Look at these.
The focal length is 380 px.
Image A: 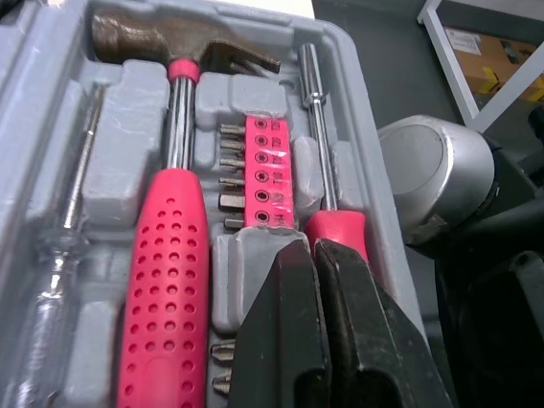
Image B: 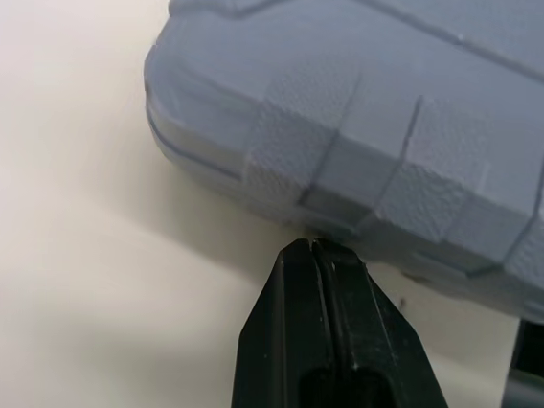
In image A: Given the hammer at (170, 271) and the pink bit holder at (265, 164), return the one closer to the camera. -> The hammer.
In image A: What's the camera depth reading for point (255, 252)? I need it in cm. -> Approximately 10.7 centimetres.
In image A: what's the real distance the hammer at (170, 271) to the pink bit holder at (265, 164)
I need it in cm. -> Approximately 4.8 centimetres.
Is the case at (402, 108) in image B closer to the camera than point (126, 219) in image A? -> Yep.
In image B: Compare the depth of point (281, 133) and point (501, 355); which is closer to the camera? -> Point (281, 133).
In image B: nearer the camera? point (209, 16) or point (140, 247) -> Point (209, 16).
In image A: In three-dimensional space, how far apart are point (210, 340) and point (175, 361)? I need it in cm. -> Approximately 1.3 centimetres.
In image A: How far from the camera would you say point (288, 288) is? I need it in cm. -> Approximately 7.1 centimetres.
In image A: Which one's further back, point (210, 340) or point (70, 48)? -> Point (70, 48).
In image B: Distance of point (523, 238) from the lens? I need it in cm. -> Approximately 6.1 centimetres.
